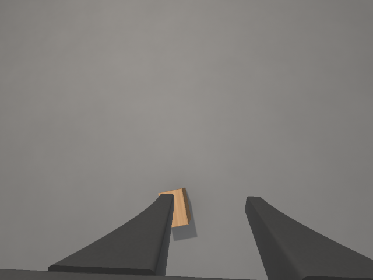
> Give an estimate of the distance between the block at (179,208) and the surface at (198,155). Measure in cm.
7.5 centimeters or so.
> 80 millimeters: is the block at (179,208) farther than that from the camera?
yes
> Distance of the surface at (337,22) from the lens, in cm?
The surface at (337,22) sits about 25.2 centimeters away.
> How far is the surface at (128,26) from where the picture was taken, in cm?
The surface at (128,26) sits about 30.2 centimeters away.
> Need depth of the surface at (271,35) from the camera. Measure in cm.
26.1 centimeters, roughly.
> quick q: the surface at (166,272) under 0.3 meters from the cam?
yes
